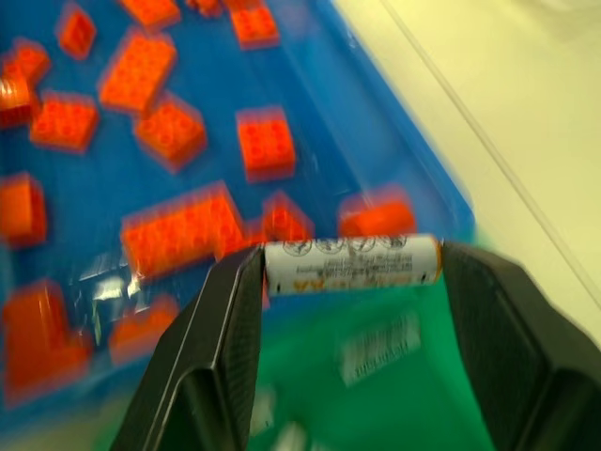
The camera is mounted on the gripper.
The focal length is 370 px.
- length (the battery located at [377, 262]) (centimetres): 4.6
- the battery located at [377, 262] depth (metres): 0.099
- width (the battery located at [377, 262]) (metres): 0.014
